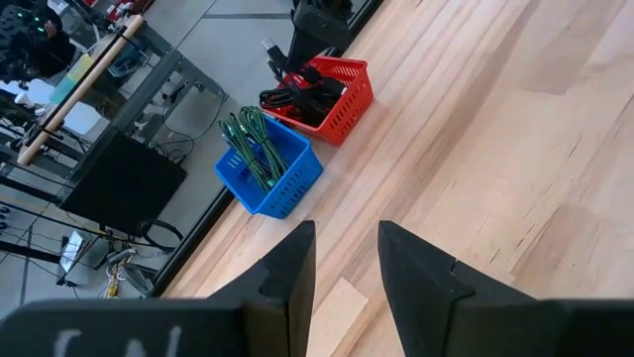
The additional distance from the camera to pixel 34,176, beyond pixel 587,99, is 2.112 m.
The additional distance from the camera to pixel 280,87, beyond pixel 505,104, is 0.154 m.
The additional distance from the camera to pixel 251,80, beyond pixel 388,333, is 2.388 m.
The real-world distance between pixel 388,333 and pixel 34,176 is approximately 3.076 m.
The camera depth at pixel 517,208 is 0.279 m.
